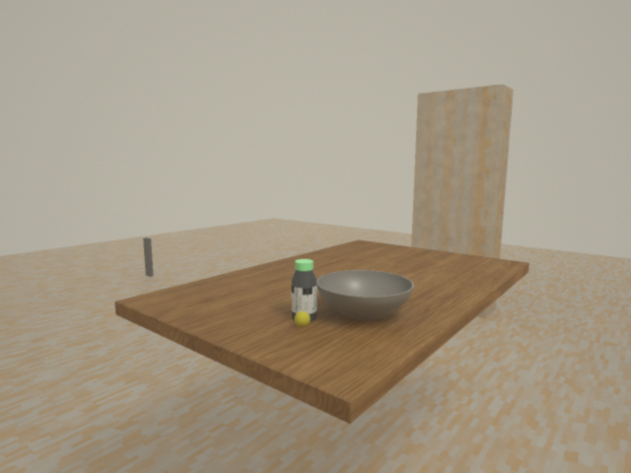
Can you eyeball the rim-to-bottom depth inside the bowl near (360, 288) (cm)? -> About 5.8 cm.
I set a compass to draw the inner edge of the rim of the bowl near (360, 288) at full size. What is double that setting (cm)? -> About 16.3 cm.
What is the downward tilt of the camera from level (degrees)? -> About 10 degrees.
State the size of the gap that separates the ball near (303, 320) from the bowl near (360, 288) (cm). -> About 3.8 cm.
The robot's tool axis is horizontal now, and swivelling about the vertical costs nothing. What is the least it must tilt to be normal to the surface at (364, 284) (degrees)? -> About 36 degrees.
